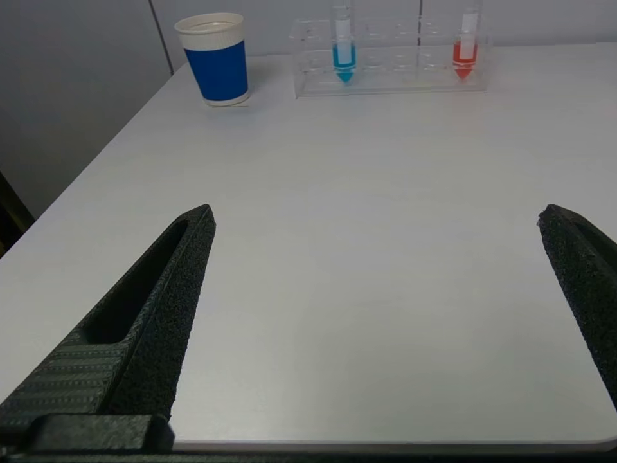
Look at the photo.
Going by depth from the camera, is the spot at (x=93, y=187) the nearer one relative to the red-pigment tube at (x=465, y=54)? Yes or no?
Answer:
yes
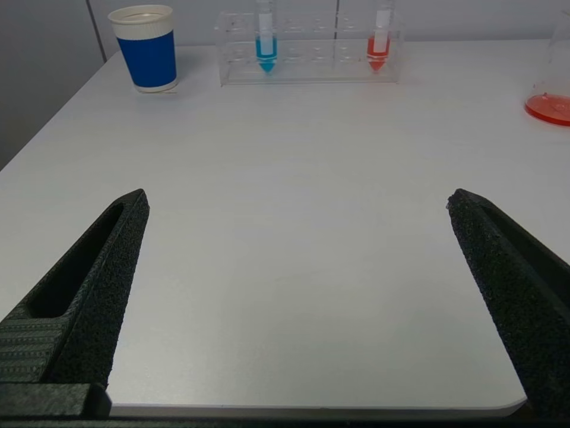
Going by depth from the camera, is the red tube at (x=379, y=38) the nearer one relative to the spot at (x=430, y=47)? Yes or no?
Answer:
yes
